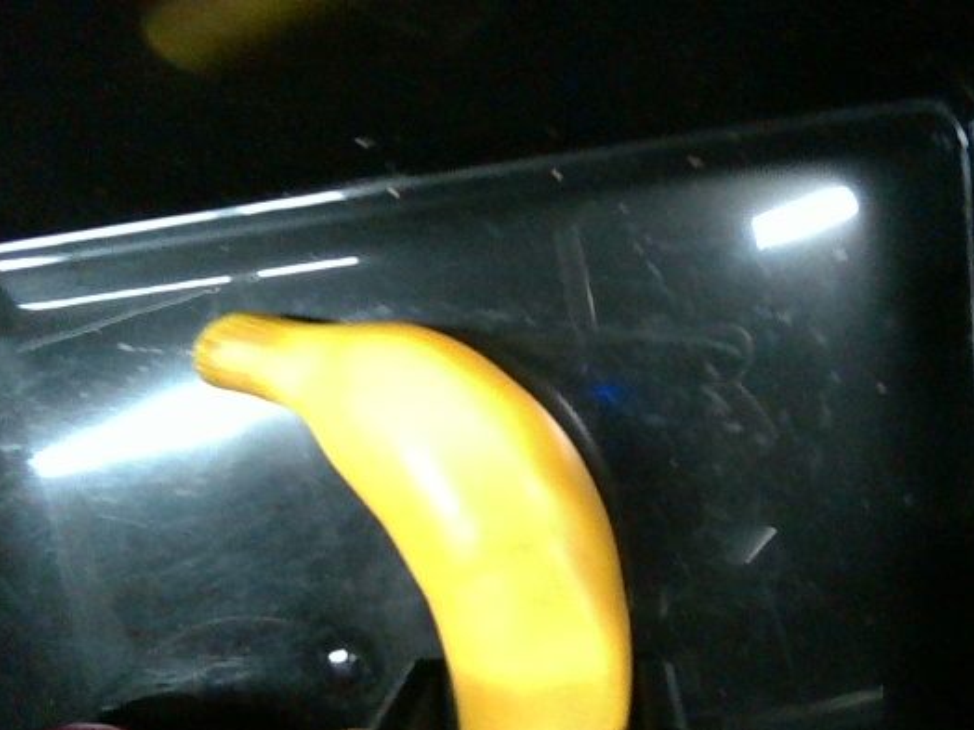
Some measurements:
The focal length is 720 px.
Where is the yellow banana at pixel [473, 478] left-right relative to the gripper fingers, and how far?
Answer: 9 mm left
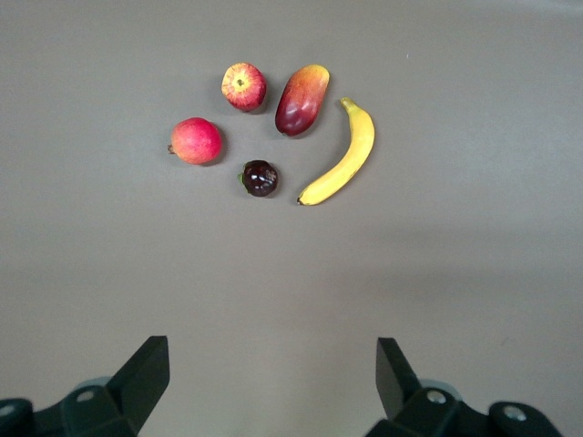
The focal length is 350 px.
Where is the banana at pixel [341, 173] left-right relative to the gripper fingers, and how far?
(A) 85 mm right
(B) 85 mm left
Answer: (A)
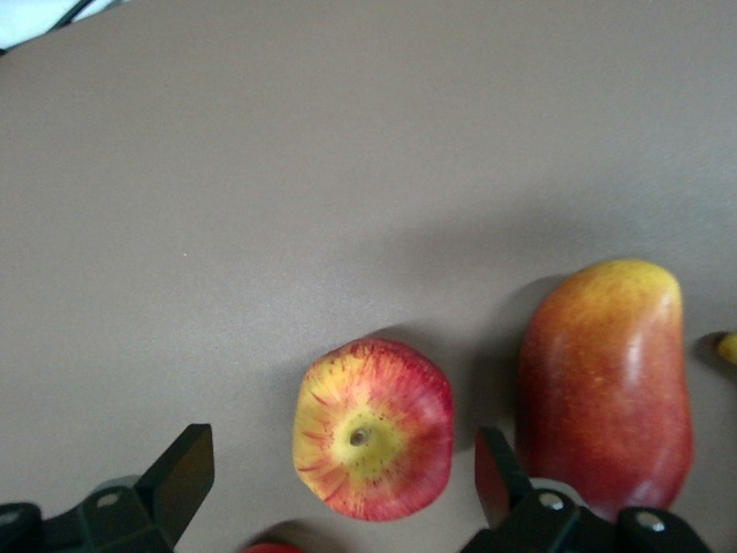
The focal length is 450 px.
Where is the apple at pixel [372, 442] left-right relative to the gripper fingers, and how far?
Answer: 10 mm right
